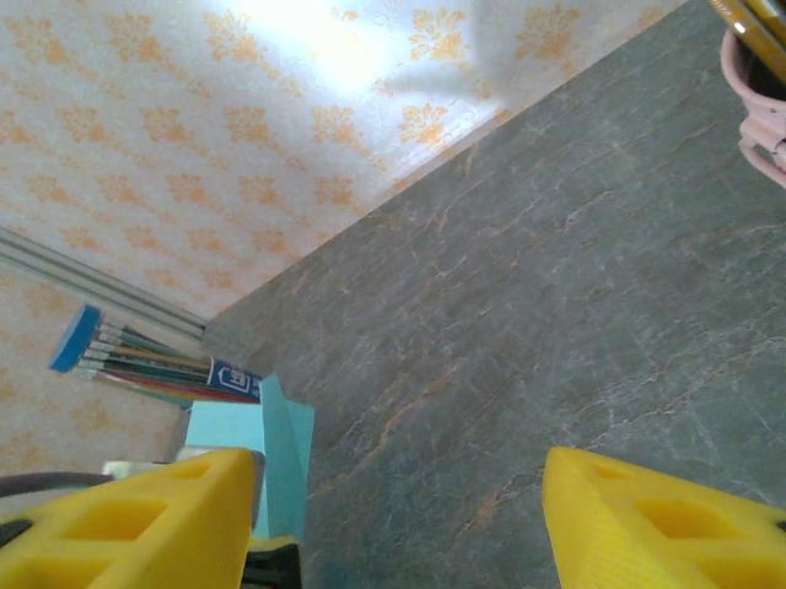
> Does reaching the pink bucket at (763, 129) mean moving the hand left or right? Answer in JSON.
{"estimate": "right"}
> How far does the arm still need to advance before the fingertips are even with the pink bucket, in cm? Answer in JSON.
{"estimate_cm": 11.2}
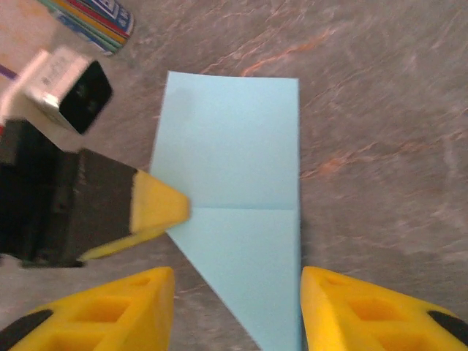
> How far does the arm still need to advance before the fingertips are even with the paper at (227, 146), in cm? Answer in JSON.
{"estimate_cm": 12.0}
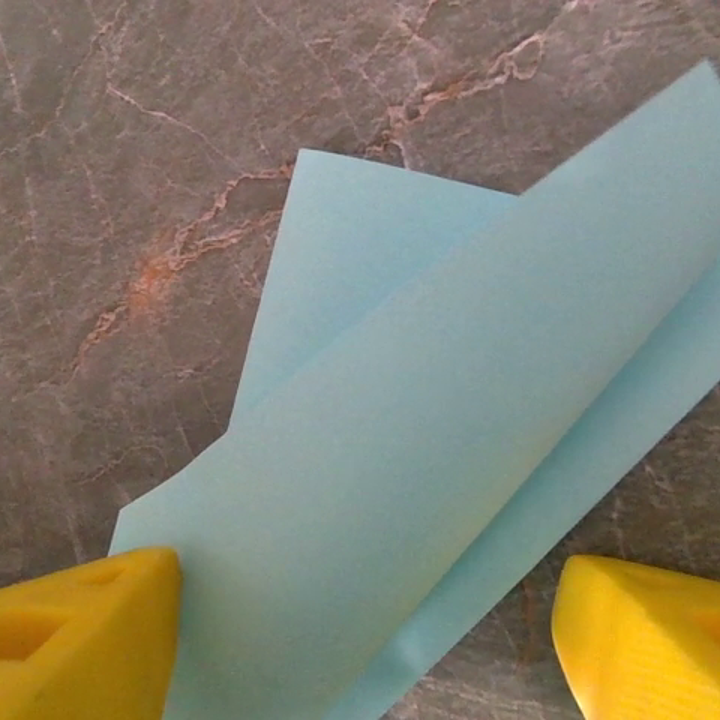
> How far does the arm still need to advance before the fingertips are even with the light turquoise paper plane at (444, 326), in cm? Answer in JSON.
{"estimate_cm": 1.4}
